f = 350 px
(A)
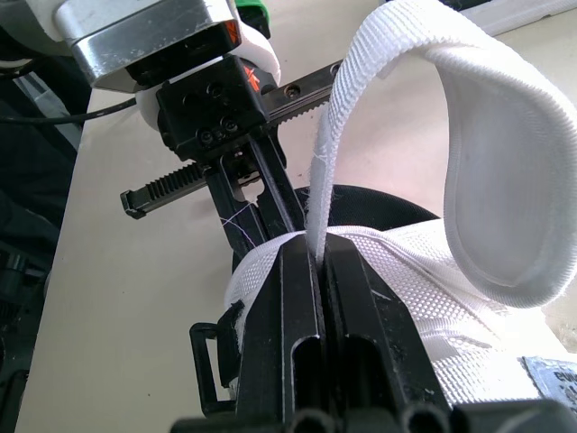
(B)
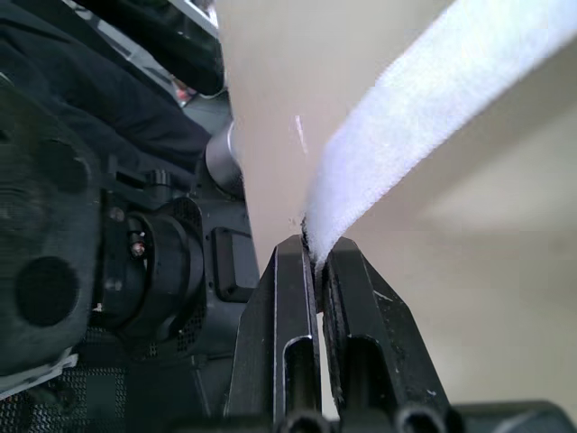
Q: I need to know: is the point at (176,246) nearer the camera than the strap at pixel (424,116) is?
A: no
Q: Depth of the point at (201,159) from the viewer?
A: roughly 307 mm
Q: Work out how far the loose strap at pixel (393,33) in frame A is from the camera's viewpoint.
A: roughly 61 mm
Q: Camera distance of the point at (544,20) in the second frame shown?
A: roughly 73 mm
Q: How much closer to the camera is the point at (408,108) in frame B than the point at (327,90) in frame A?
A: 66 mm
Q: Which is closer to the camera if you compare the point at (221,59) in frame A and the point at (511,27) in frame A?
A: the point at (221,59) in frame A
